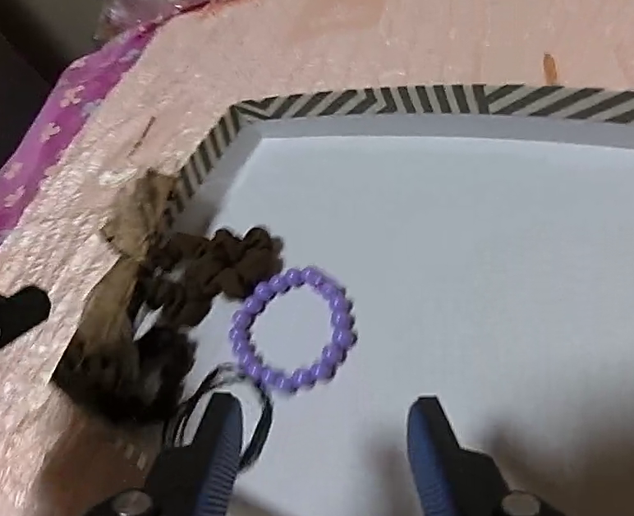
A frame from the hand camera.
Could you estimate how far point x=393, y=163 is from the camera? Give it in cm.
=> about 28.2 cm
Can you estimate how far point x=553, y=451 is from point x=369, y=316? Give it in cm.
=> about 10.4 cm
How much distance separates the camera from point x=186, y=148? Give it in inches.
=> about 16.6 in
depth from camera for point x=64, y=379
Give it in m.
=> about 0.259 m
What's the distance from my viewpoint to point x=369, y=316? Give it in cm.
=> about 22.9 cm
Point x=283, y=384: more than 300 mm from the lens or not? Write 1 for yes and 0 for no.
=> 0
